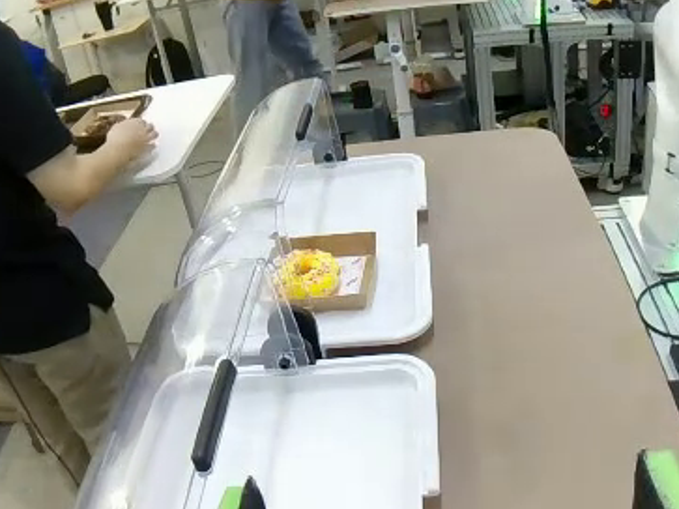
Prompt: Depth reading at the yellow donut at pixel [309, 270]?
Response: 856 mm

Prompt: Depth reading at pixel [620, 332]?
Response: 712 mm

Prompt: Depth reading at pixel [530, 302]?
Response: 781 mm

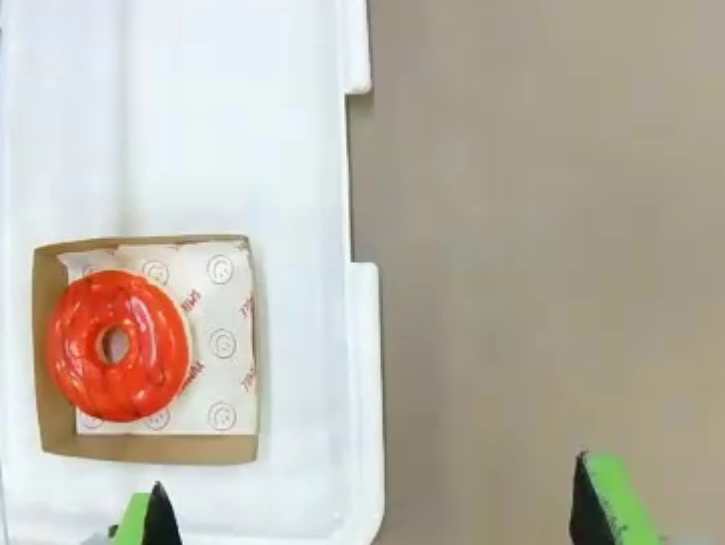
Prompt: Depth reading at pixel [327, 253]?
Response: 421 mm

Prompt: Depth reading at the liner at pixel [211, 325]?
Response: 426 mm

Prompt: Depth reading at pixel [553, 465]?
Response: 415 mm

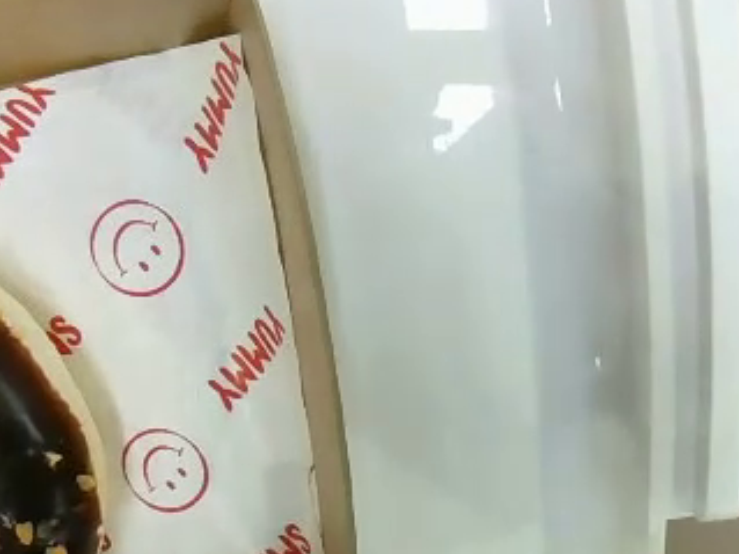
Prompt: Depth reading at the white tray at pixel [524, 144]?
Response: 137 mm

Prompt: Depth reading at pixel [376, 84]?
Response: 135 mm

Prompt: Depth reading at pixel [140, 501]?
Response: 156 mm

